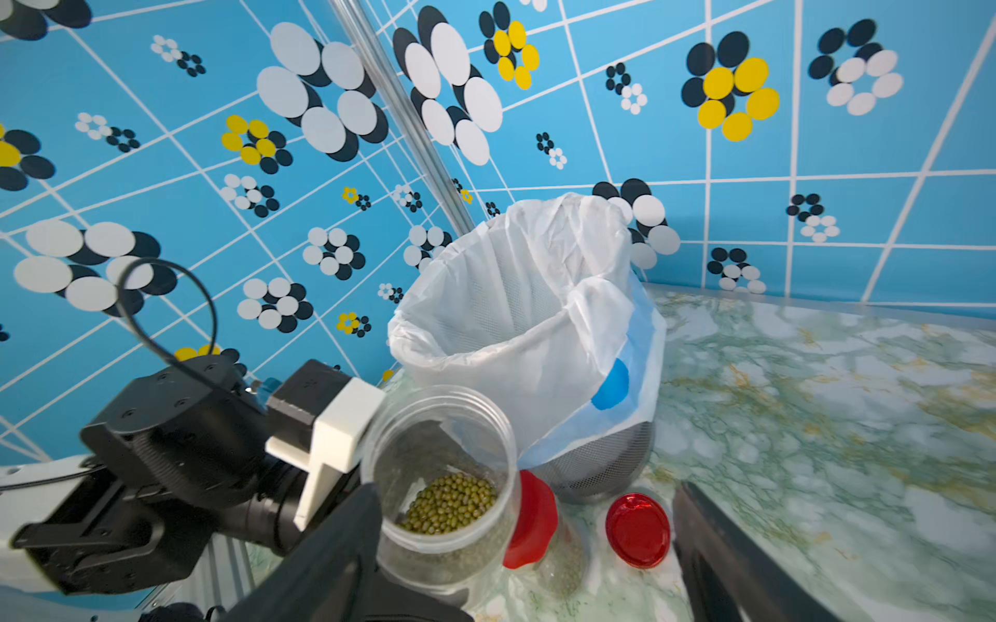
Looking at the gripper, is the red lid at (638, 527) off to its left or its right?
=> right
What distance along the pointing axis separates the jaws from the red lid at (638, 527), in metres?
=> 0.170
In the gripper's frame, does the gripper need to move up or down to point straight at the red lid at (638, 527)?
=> down
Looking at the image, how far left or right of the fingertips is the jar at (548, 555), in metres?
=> right: 0.025
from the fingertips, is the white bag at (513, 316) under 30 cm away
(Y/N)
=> N
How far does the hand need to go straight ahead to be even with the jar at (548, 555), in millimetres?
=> 116
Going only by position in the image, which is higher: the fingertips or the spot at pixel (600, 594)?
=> the fingertips
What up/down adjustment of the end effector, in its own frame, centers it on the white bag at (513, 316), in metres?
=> down: 0.137
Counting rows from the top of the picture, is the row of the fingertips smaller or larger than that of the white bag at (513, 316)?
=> larger
